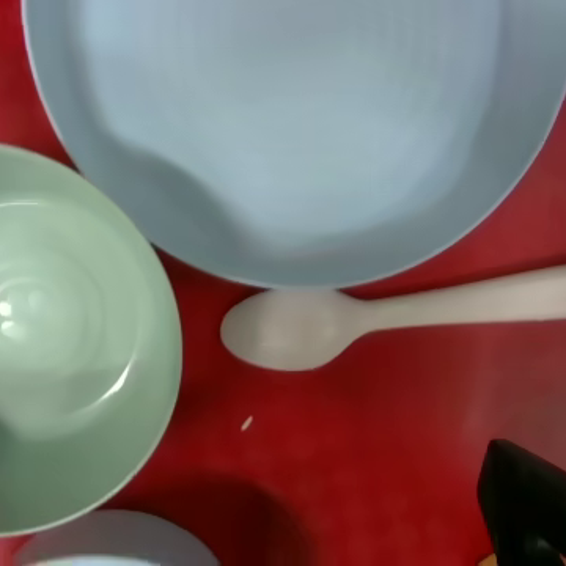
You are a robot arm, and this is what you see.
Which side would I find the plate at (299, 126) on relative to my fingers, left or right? The answer is right.
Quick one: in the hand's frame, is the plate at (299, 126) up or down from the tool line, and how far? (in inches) The up/down offset of the plate at (299, 126) from the tool axis, in the gripper's frame, is 1.6 inches up.
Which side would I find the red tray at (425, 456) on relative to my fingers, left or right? The answer is right.
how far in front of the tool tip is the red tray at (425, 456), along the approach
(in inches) Roughly 3.6 inches.
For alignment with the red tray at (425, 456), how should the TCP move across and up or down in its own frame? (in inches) The gripper should go 3.2 inches to the right and 3.4 inches down.
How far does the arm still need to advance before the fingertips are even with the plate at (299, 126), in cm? Approximately 12.6 centimeters.
